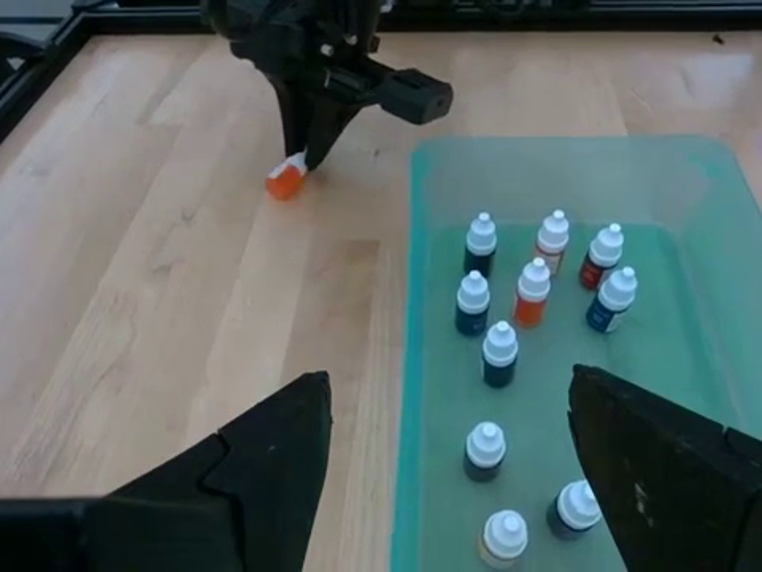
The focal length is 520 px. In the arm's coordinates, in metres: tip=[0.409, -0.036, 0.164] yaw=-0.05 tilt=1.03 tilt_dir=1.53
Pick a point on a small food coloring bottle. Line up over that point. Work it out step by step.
Small food coloring bottle: at (607, 245)
Where the gripper would land: (428, 560)
Offset right in the image ≈ 0.107 m
Offset up in the image ≈ 0.153 m
Image right, in the arm's axes = (cos(yaw), sin(yaw)) = (cos(-0.05), sin(-0.05)) = (0.999, -0.050)
Image up, in the arm's axes = (-sin(yaw), cos(yaw)) = (0.050, 0.999)
Move = offset right × image right + offset up × image up = 0.107 × (0.999, -0.050) + 0.153 × (0.050, 0.999) = (0.115, 0.147) m
Goal = tip + move = (0.409, -0.036) + (0.115, 0.147) = (0.524, 0.111) m
Distance to move = √(0.115² + 0.147²) = 0.187 m
Lined up before moving (within 0.02 m)? 0.187 ≥ 0.02, so no
